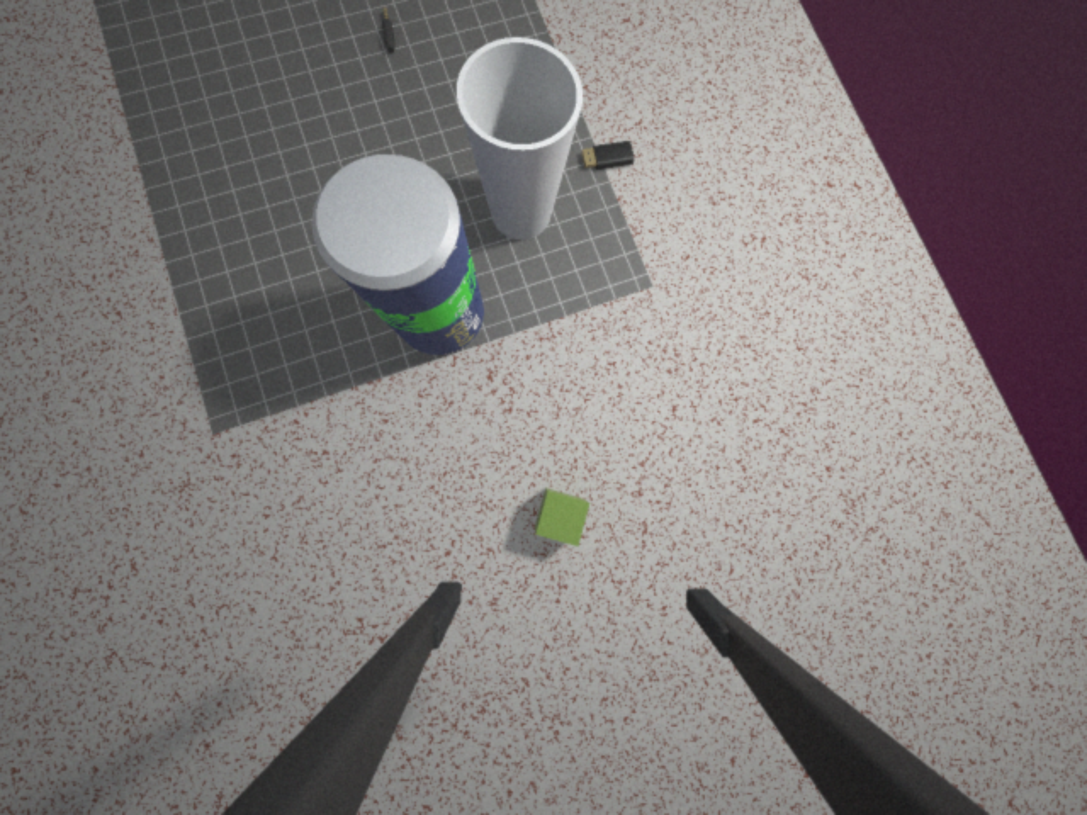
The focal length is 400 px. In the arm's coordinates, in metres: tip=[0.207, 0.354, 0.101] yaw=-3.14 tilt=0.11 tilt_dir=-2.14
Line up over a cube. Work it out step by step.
Cube: at (561, 517)
Spot straight below the gripper: (550, 532)
Offset right in the image ≈ 0.006 m
Offset up in the image ≈ 0.009 m
Image right, in the arm's axes = (cos(yaw), sin(yaw)) = (cos(-3.14), sin(-3.14)) = (-1.000, -0.002)
Image up, in the arm's axes = (-sin(yaw), cos(yaw)) = (0.002, -1.000)
Move = offset right * image right + offset up * image up = 0.006 * (-1.000, -0.002) + 0.009 * (0.002, -1.000) = (-0.006, -0.009) m
Target = tip + move = (0.207, 0.354) + (-0.006, -0.009) = (0.201, 0.345) m
Distance to move = sqrt((-0.006)^2 + (-0.009)^2) = 0.011 m
Already lined up (within 0.02 m)? 0.011 < 0.02, so yes
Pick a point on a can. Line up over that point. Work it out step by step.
Can: at (401, 250)
Spot straight below the gripper: (550, 532)
Offset right in the image ≈ -0.075 m
Offset up in the image ≈ 0.136 m
Image right, in the arm's axes = (cos(yaw), sin(yaw)) = (cos(-3.14), sin(-3.14)) = (-1.000, -0.002)
Image up, in the arm's axes = (-sin(yaw), cos(yaw)) = (0.002, -1.000)
Move = offset right * image right + offset up * image up = -0.075 * (-1.000, -0.002) + 0.136 * (0.002, -1.000) = (0.075, -0.136) m
Target = tip + move = (0.207, 0.354) + (0.075, -0.136) = (0.282, 0.218) m
Distance to move = sqrt(0.075^2 + (-0.136)^2) = 0.155 m
Already lined up (within 0.02 m)? 0.155 >= 0.02, so no
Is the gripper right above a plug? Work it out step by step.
Plug: at (608, 155)
Spot straight below the gripper: (550, 532)
Offset right in the image ≈ 0.041 m
Offset up in the image ≈ 0.285 m
Image right, in the arm's axes = (cos(yaw), sin(yaw)) = (cos(-3.14), sin(-3.14)) = (-1.000, -0.002)
Image up, in the arm's axes = (-sin(yaw), cos(yaw)) = (0.002, -1.000)
Move = offset right * image right + offset up * image up = 0.041 * (-1.000, -0.002) + 0.285 * (0.002, -1.000) = (-0.040, -0.285) m
Target = tip + move = (0.207, 0.354) + (-0.040, -0.285) = (0.167, 0.069) m
Distance to move = sqrt((-0.040)^2 + (-0.285)^2) = 0.288 m
Lined up (within 0.02 m)? 0.288 >= 0.02, so no
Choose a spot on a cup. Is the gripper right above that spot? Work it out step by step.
Cup: at (520, 111)
Spot straight below the gripper: (550, 532)
Offset right in the image ≈ -0.027 m
Offset up in the image ≈ 0.264 m
Image right, in the arm's axes = (cos(yaw), sin(yaw)) = (cos(-3.14), sin(-3.14)) = (-1.000, -0.002)
Image up, in the arm's axes = (-sin(yaw), cos(yaw)) = (0.002, -1.000)
Move = offset right * image right + offset up * image up = -0.027 * (-1.000, -0.002) + 0.264 * (0.002, -1.000) = (0.028, -0.264) m
Target = tip + move = (0.207, 0.354) + (0.028, -0.264) = (0.235, 0.090) m
Distance to move = sqrt(0.028^2 + (-0.264)^2) = 0.265 m
Lined up (within 0.02 m)? 0.265 >= 0.02, so no
